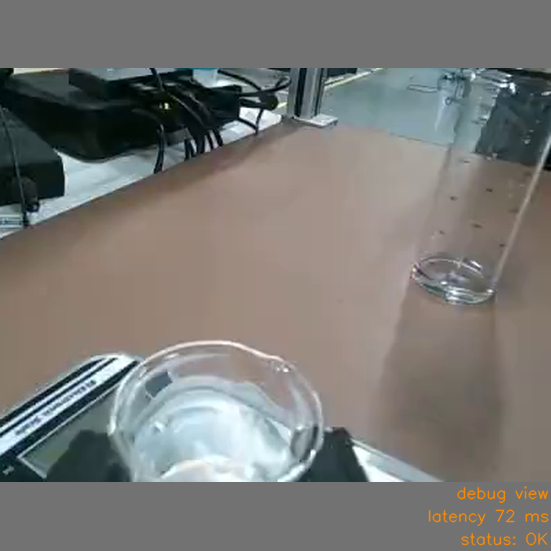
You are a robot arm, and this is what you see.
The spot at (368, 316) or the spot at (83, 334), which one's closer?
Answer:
The spot at (83, 334).
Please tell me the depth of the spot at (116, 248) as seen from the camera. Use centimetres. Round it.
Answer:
38cm.
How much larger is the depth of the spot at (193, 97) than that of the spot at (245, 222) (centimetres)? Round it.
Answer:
17cm.
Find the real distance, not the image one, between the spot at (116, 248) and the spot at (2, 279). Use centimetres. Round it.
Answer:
8cm.
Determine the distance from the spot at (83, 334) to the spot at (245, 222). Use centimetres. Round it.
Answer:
19cm.
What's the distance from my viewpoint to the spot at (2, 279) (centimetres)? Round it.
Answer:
33cm.
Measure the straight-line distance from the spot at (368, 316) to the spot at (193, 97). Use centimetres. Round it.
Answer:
39cm.
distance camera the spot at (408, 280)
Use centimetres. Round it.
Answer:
39cm.
